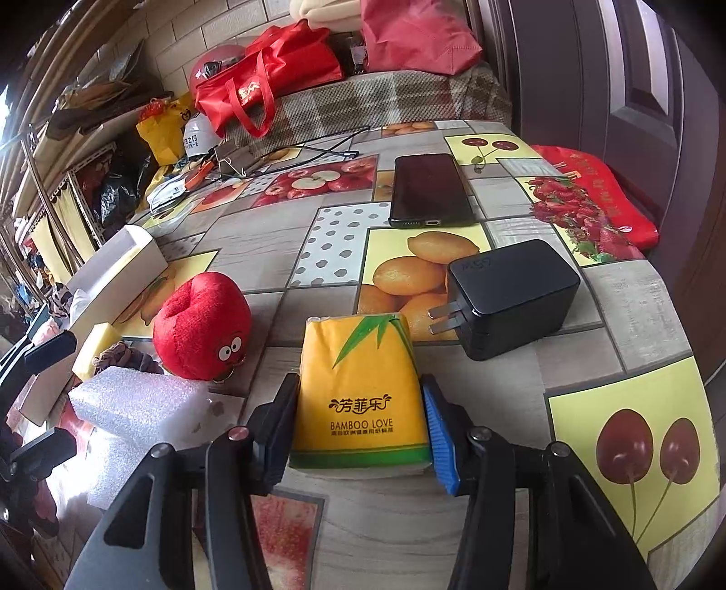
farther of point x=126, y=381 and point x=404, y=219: Point x=404, y=219.
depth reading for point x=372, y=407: 100 millimetres.
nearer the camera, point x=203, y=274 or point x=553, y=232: Point x=203, y=274.
